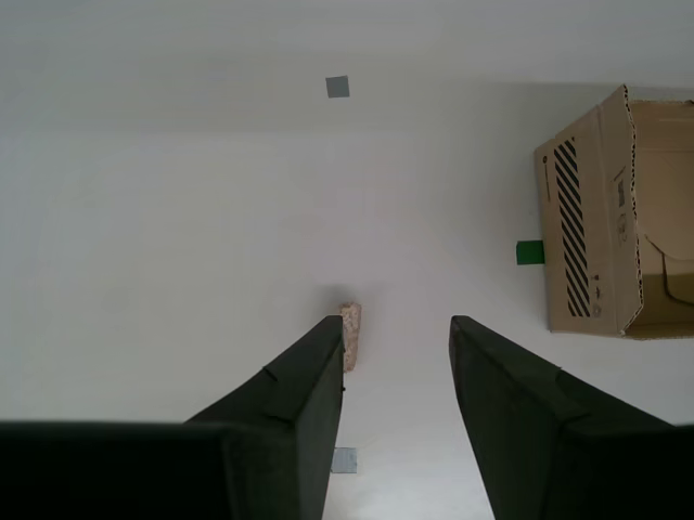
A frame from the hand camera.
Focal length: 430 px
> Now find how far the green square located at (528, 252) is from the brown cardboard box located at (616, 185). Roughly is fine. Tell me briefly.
Approximately 13 cm.
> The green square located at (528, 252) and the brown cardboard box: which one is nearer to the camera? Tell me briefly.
It's the brown cardboard box.
